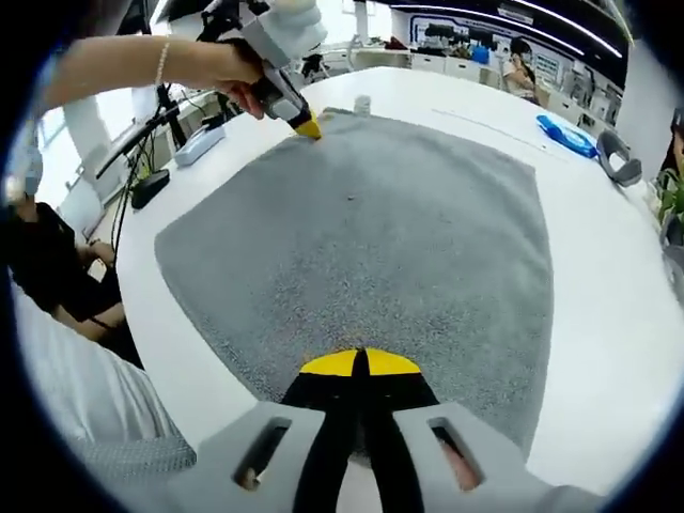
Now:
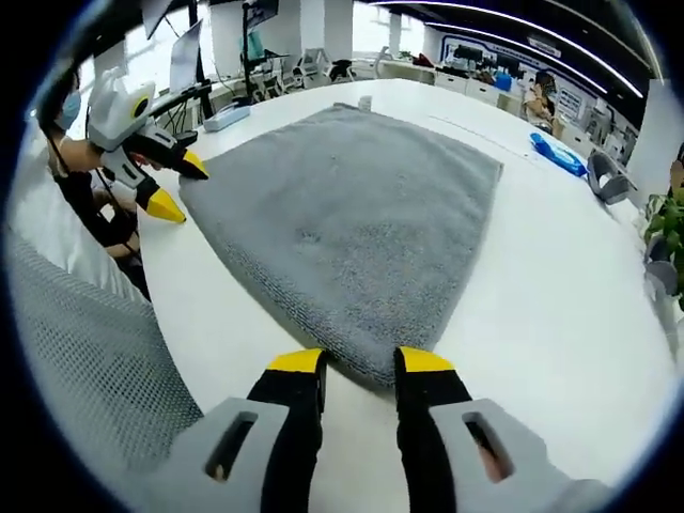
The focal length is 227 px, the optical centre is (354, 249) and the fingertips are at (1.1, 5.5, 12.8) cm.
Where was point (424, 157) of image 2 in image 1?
[458, 179]
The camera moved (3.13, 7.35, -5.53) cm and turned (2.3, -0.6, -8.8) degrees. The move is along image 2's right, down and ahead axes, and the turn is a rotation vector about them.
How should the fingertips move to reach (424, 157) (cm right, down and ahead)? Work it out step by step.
Same point in image 1: (458, 179)
Lens distortion: too large to triangulate
Depth ≈ 27.4 cm
Right of the camera ≈ 9.4 cm
Down from the camera ≈ -12.2 cm
From the fingertips = (right, down, depth) − fingertips = (9.4, -12.2, 27.4) − (1.1, 5.5, 12.8) = (8.3, -17.7, 14.6) cm
Between the fingers? no
